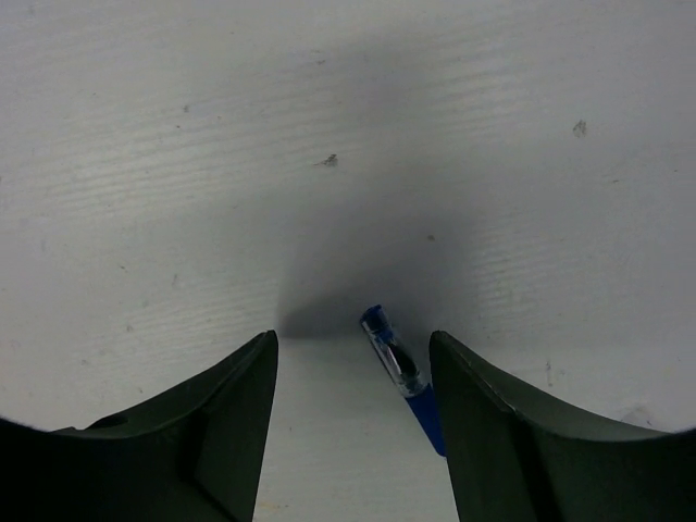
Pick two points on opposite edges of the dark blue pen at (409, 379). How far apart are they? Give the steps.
True size: about 1.0 cm
Edges: (397, 388), (421, 373)
Apparent size = sqrt((421 - 397)^2 + (388 - 373)^2) = 28 px
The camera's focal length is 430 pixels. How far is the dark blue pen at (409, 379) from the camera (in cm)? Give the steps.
Depth = focal length * true size / apparent size = 430 * 1.0 / 28 = 15.4 cm
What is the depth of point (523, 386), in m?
0.09
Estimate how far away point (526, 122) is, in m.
0.13
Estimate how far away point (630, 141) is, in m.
0.13
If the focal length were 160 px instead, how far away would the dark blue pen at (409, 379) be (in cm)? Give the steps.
Depth = focal length * true size / apparent size = 160 * 1.0 / 28 = 5.7 cm
